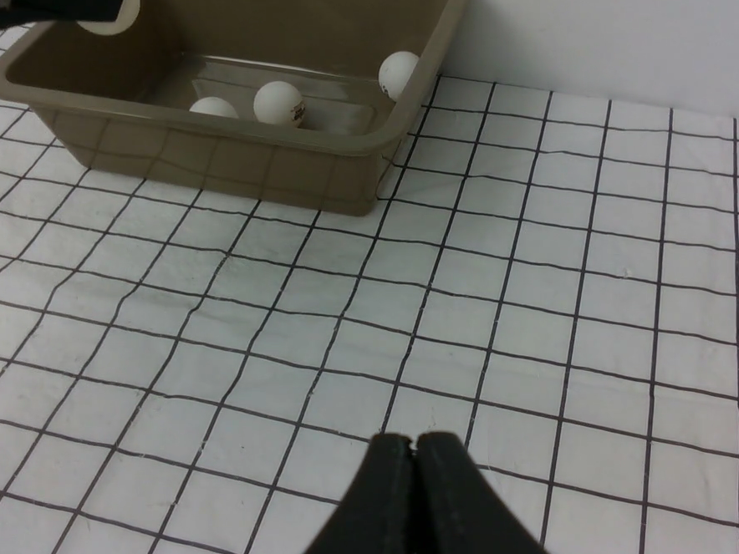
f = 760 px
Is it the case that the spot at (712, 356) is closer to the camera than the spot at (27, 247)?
yes

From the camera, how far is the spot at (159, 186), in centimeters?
58.7 cm

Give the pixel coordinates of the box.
(240, 160)

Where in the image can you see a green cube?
not in the image

